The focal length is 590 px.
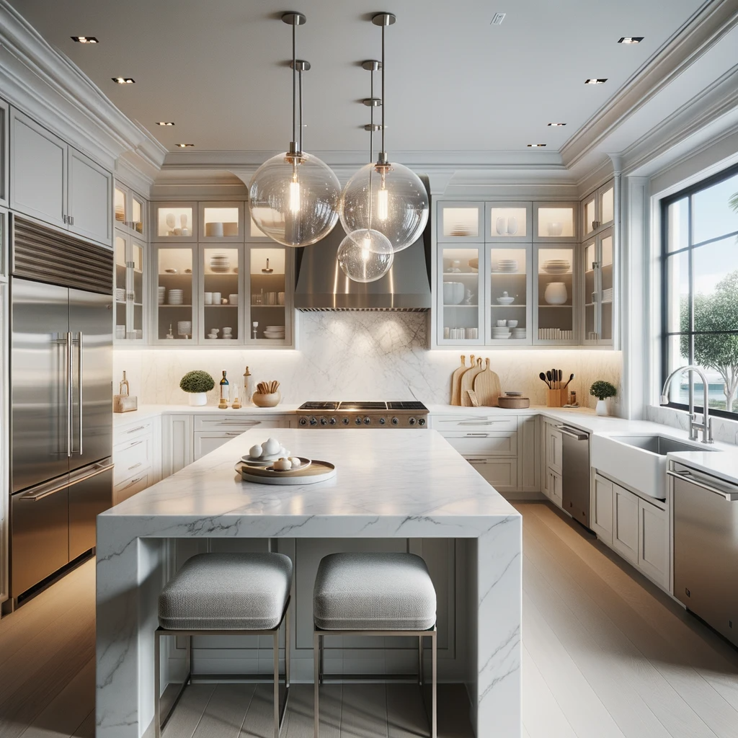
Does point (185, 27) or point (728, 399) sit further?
point (728, 399)

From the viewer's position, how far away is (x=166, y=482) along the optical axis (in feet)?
7.70

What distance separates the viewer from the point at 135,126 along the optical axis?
4.25 meters

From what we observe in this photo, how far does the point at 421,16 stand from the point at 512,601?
8.65ft

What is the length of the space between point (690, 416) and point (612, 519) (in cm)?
83

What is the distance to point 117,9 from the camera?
9.20 feet

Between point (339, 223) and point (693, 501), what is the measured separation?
382 centimetres

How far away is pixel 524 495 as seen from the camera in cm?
537

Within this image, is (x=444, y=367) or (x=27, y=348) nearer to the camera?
(x=27, y=348)

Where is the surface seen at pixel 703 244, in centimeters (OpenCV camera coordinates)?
(222, -83, 395)

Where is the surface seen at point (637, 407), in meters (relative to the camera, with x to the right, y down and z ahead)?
(2.07, 0.30, 4.57)

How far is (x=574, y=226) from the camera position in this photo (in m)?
5.42

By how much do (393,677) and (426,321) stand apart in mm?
3773

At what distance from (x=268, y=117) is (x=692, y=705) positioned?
4041mm

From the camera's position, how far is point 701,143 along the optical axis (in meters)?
3.77

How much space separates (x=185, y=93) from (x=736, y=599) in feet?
13.2

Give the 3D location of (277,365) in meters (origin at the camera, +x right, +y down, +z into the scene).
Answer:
(-0.89, -0.04, 5.79)

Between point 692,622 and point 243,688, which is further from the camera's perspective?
point 692,622

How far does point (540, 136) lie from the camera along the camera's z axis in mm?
4559

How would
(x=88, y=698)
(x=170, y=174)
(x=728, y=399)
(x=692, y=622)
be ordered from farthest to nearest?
(x=170, y=174) > (x=728, y=399) > (x=692, y=622) > (x=88, y=698)

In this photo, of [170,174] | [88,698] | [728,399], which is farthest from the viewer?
[170,174]

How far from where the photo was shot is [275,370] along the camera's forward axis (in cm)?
579

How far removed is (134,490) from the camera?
467cm
